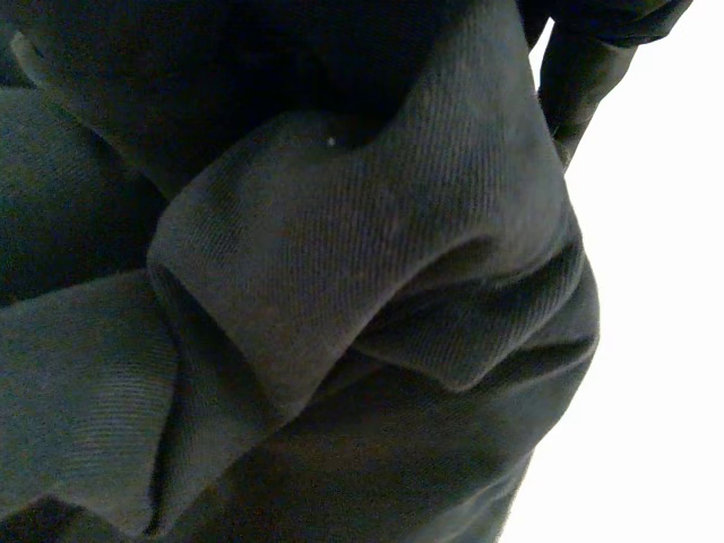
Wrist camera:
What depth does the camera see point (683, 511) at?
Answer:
18.4 in.
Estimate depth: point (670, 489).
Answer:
18.6 in.
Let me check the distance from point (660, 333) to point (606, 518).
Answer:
8.6 in.
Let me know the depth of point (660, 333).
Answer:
20.5 in.
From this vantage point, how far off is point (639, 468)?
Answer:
18.8 in.
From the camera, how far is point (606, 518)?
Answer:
18.1 in.
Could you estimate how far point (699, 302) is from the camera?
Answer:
21.1 in.
